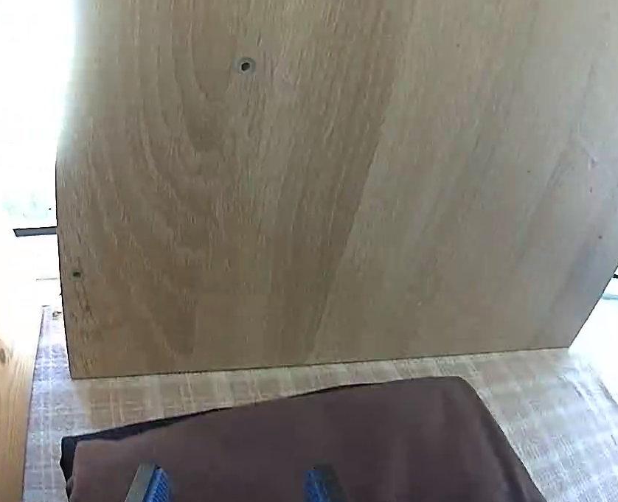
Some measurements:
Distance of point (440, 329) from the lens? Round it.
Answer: The camera is 0.36 m from point (440, 329).
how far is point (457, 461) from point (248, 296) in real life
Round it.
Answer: 0.15 m
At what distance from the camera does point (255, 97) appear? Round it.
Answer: It's 0.21 m away.
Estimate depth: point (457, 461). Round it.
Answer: 0.19 m from the camera.
